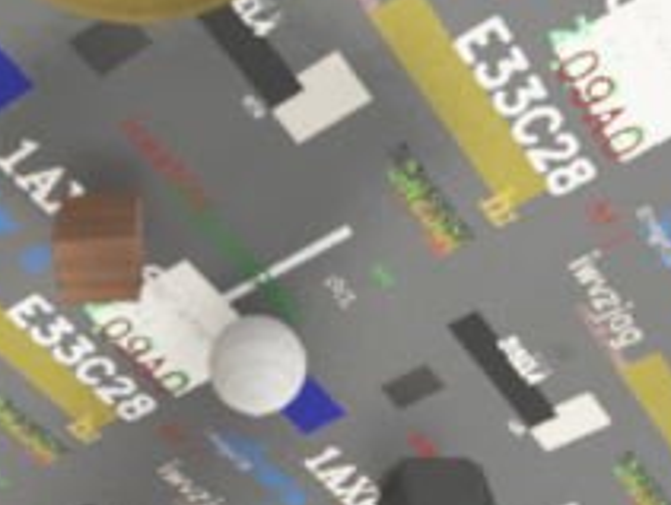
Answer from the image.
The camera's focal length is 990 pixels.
Relative to the camera, the block at pixel <100, 249> sits at a depth of thirty-five centimetres.
Comparing how far point <39, 144> and point <354, 341> are from the camera, the nearer is point <39, 144>.
The estimated depth of the ball at pixel <255, 363> from the camera is thirty-nine centimetres.
The distance from the camera to point <659, 233> is forty-two centimetres.
